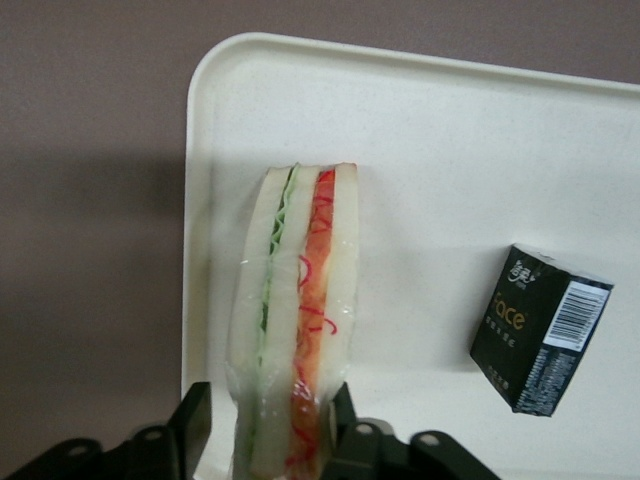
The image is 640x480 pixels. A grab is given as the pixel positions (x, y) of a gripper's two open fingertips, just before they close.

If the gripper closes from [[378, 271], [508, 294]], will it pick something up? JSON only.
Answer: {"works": false, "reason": "finger_hits_object"}

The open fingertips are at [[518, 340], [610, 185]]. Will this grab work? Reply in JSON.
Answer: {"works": false, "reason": "finger_hits_object"}

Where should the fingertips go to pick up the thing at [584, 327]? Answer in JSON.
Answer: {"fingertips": [[475, 386], [570, 245]]}

